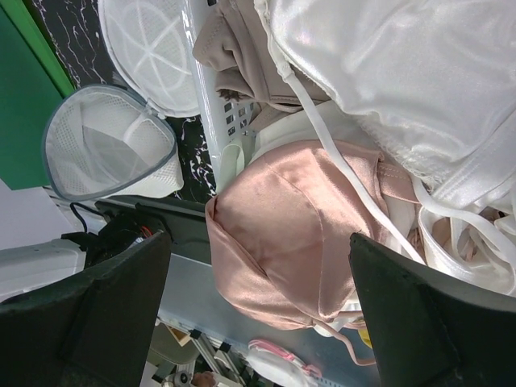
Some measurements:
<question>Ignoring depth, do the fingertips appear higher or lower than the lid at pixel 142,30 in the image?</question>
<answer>lower</answer>
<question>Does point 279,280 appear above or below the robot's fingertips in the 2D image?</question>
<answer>below</answer>
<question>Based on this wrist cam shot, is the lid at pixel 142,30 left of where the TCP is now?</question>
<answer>yep</answer>
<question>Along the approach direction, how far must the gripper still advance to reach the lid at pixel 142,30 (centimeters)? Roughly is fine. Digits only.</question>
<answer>26</answer>
